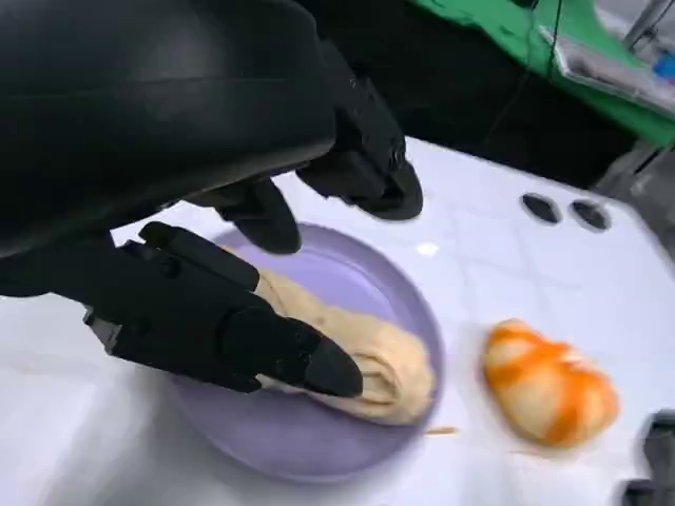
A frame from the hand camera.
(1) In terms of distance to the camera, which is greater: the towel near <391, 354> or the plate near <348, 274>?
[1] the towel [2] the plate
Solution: [2]
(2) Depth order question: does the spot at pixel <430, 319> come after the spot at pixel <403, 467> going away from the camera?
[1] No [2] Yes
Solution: [2]
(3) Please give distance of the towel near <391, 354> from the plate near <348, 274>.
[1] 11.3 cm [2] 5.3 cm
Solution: [1]
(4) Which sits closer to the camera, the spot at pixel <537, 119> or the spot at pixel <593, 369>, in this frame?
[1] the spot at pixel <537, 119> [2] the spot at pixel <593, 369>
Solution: [2]
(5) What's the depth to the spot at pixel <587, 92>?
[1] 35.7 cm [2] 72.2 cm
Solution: [2]
